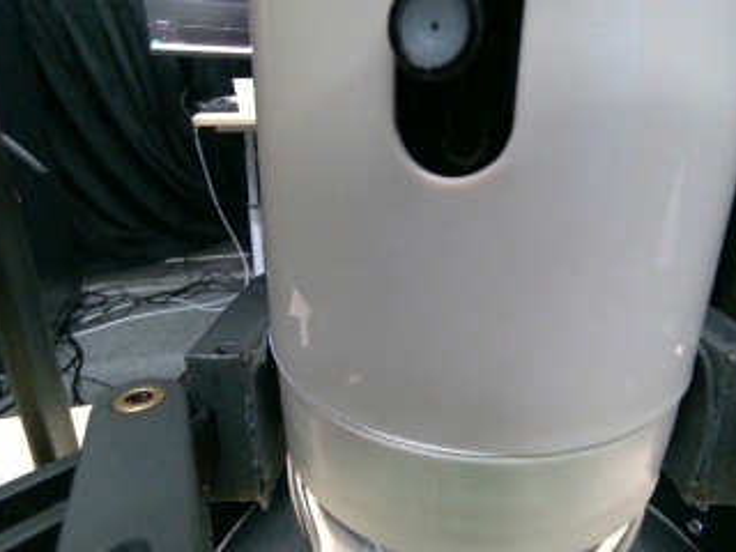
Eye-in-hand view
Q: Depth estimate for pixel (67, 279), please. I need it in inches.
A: 71.6
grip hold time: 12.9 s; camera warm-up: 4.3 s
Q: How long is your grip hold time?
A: 12.9 s
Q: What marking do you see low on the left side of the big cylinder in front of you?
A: A pale arrow pointing up
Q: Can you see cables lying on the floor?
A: Yes, on the left.
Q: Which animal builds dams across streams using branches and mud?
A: Beavers build dams out of branches and mud.
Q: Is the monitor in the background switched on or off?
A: The monitor looks switched on.
